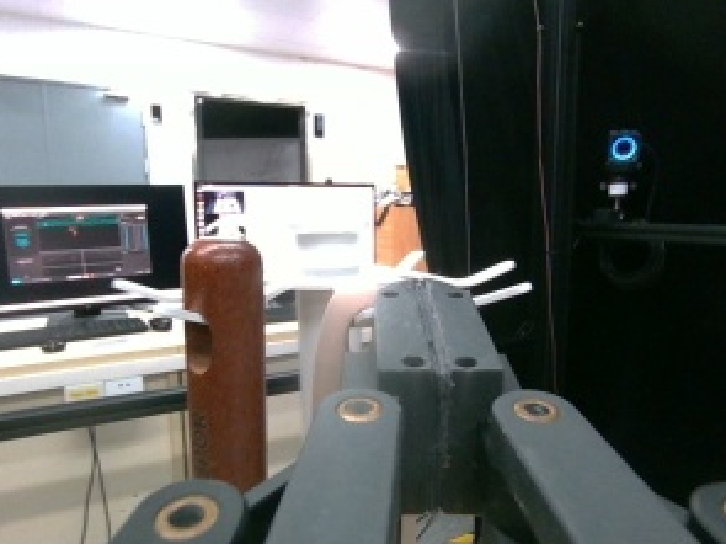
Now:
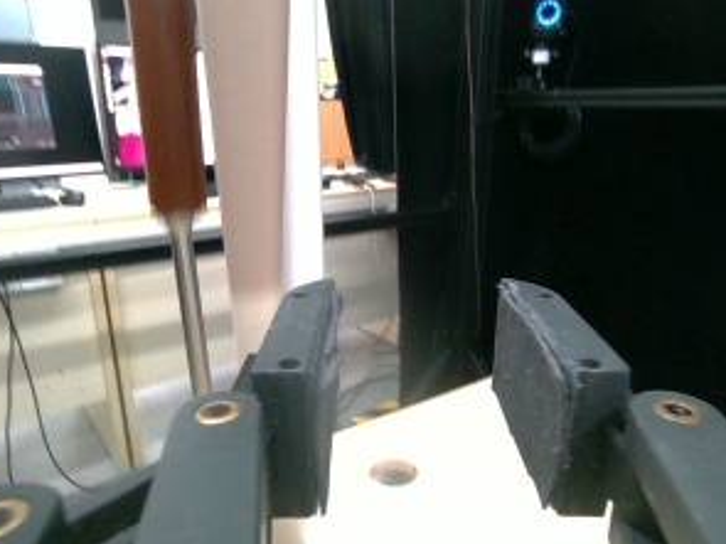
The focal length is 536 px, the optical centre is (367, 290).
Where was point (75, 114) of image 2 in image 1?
[170, 244]
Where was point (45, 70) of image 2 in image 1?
[149, 206]
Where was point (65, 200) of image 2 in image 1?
[154, 324]
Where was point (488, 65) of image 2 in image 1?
[563, 198]
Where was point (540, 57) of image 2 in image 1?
[617, 190]
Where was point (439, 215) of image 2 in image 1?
[515, 344]
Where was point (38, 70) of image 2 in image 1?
[143, 206]
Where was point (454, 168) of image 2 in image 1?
[530, 296]
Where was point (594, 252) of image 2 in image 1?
[689, 391]
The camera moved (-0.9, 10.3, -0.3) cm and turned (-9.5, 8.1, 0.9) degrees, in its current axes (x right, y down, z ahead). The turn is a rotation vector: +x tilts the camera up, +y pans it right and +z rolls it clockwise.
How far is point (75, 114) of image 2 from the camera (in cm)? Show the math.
In image 1: (170, 244)
Lens distortion: small
With the camera's turn undone = (170, 244) rotated by (9.5, -8.1, -0.9) degrees = (69, 150)
Parallax in y = 150 - 114 = 36 px
Pixels from centre = 150 - 290 = -140 px
Depth = (focal length * move down - pixels from centre * move ahead) / parallax = (536 * 10.3 - (-140) * (-0.3)) / 36 = (5520.8 - 42) / 36 = 5478.8 / 36 = 152.2 cm
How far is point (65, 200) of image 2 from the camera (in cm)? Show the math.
In image 1: (154, 324)
Lens distortion: small
With the camera's turn undone = (154, 324) rotated by (9.5, -8.1, -0.9) degrees = (59, 238)
Parallax in y = 238 - 200 = 38 px
Pixels from centre = 238 - 290 = -52 px
Depth = (focal length * move down - pixels from centre * move ahead) / parallax = (536 * 10.3 - (-52) * (-0.3)) / 38 = (5520.8 - 15.6) / 38 = 5505.2 / 38 = 144.9 cm
